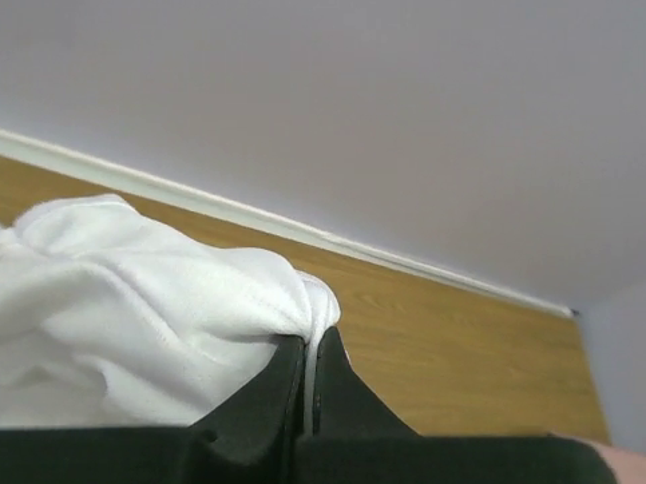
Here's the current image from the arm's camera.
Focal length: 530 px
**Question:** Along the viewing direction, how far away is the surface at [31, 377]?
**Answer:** 15.4 cm.

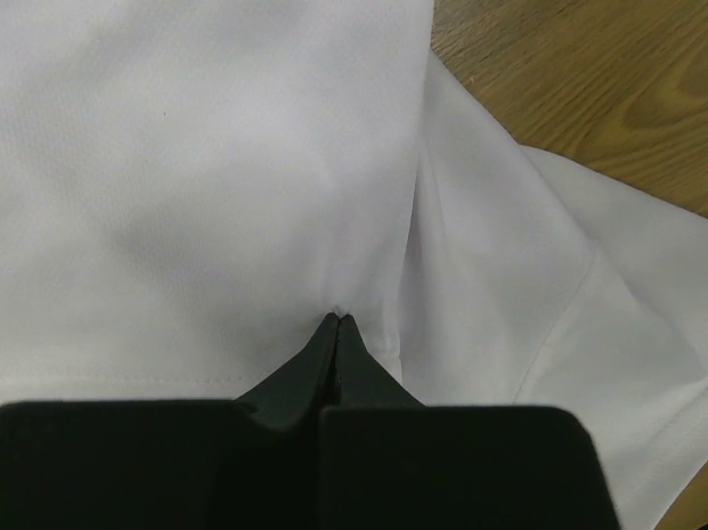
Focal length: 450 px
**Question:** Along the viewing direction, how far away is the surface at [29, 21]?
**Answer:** 10.9 cm.

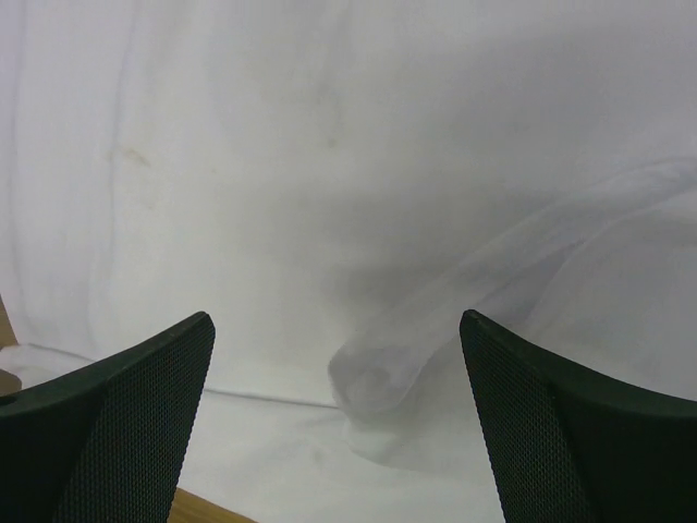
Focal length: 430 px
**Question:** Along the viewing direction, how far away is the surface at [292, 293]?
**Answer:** 20.8 cm.

